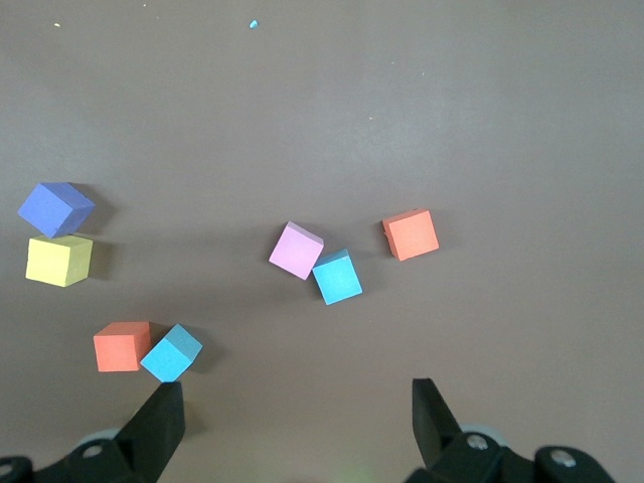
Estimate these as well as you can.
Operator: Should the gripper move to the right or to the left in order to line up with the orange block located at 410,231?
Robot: right
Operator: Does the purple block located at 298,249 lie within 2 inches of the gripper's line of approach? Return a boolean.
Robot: True
